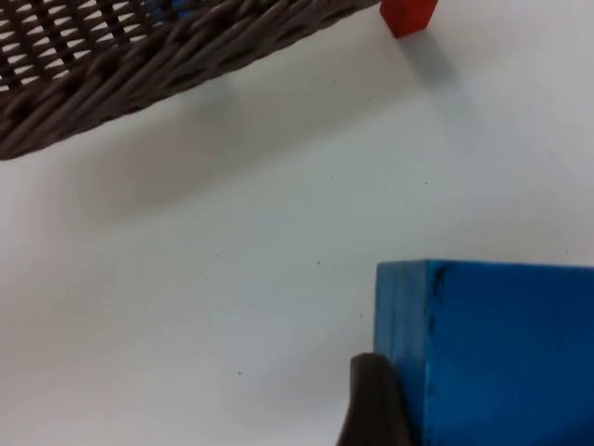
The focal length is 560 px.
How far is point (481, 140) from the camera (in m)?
0.401
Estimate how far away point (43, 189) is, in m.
0.357
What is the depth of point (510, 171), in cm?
39.5
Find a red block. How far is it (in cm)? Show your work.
Pixel: (406, 15)
Endpoints: (383, 19), (430, 19)
Span in pixels = 430 − 383 = 47 px
Actual span ≈ 3.4 cm
Depth = focal length × actual span / span in pixels = 560 × 3.4 / 47 = 40.5 cm
